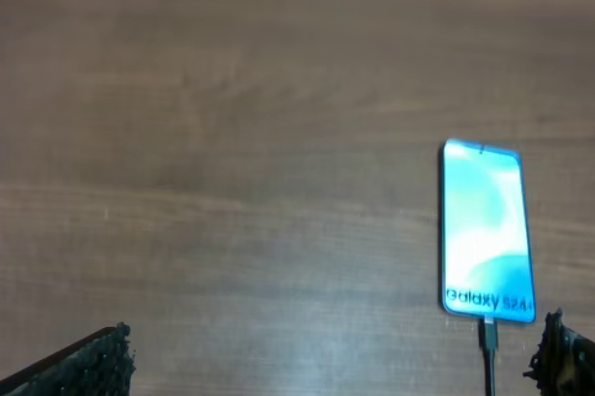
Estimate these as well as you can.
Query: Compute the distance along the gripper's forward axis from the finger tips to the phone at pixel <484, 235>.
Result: 21.9 cm.
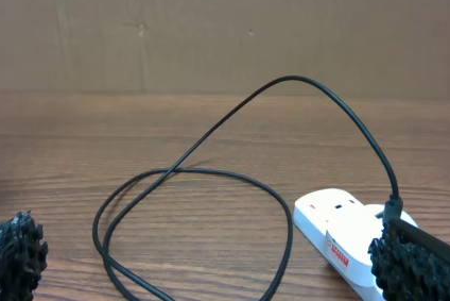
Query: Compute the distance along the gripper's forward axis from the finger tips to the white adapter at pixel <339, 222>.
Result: 14.2 cm.
